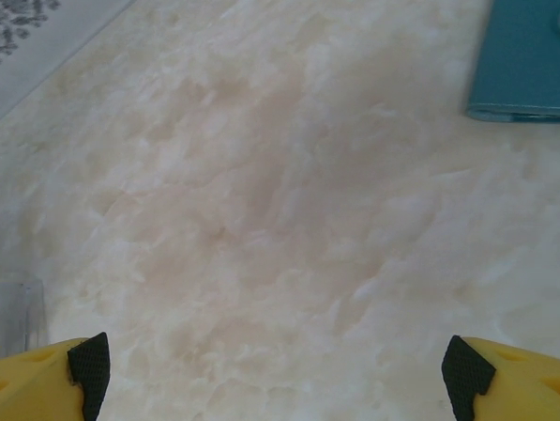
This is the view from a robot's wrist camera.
depth of the card holder near (9,316):
14.1 inches
depth of the wallet near (525,57):
8.0 inches
real distance the wallet near (525,57) to the card holder near (9,316):
18.7 inches
distance between the spot at (349,381) and the spot at (416,99):
7.1 inches
camera range to the spot at (299,189):
10.3 inches
straight-line distance the spot at (84,254) to the spot at (201,184):
5.6 inches
closest to lens, the spot at (416,99) or the spot at (128,124):
the spot at (416,99)
closer to viewer the spot at (233,151) vs the spot at (349,381):
the spot at (349,381)
